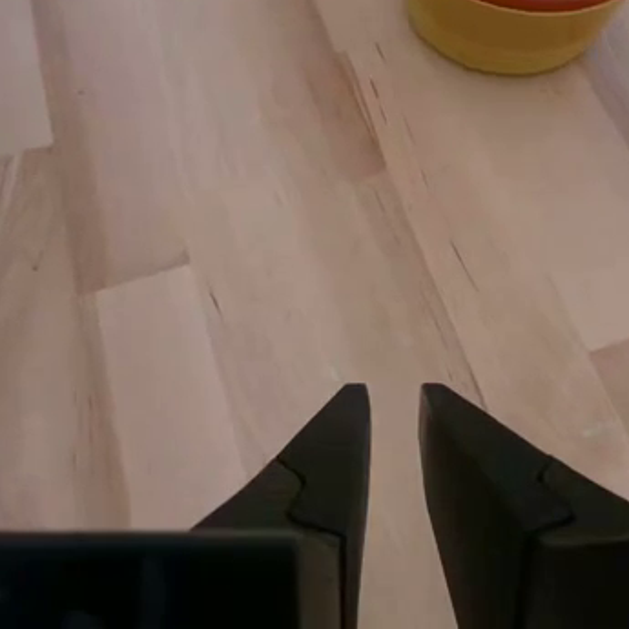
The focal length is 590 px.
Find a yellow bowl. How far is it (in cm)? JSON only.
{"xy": [509, 42], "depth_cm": 27.0}
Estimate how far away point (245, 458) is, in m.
0.212
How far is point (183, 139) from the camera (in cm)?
26.7
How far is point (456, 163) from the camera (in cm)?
26.5
